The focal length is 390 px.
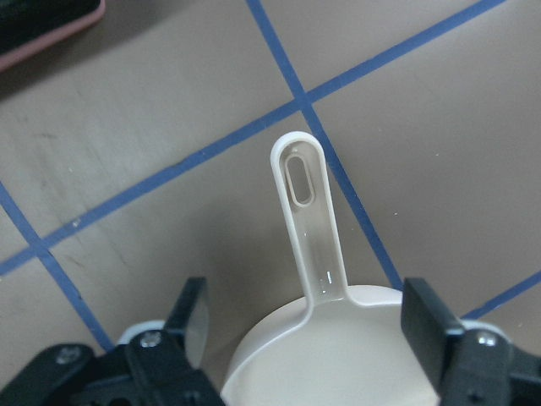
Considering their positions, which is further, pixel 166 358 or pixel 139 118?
pixel 139 118

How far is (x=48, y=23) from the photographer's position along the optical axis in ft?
0.899

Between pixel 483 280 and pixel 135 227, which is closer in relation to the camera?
pixel 135 227

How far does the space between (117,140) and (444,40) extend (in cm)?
27.3

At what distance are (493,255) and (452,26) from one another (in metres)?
0.195

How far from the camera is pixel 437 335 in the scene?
0.372 feet

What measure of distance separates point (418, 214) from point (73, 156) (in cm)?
27.8

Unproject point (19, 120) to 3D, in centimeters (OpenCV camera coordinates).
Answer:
(-19.0, -6.1, 28.9)

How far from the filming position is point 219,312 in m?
0.316

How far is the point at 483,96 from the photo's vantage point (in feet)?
1.069

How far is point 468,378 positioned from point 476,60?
308 mm

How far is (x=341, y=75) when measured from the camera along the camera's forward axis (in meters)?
0.312

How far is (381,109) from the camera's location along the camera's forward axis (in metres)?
0.318

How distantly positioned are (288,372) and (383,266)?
11.7cm

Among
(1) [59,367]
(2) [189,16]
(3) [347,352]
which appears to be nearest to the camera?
(1) [59,367]

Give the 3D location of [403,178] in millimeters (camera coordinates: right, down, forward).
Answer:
(107, -20, 324)

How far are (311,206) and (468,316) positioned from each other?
170 millimetres

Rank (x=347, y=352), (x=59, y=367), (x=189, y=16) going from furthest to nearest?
(x=347, y=352)
(x=189, y=16)
(x=59, y=367)

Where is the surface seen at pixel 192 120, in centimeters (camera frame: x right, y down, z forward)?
(-6.3, -6.3, 30.3)

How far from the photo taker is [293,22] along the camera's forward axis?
306 millimetres

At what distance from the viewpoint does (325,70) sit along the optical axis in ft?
1.019

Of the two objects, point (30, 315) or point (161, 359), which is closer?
point (161, 359)

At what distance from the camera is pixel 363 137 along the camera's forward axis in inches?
12.50
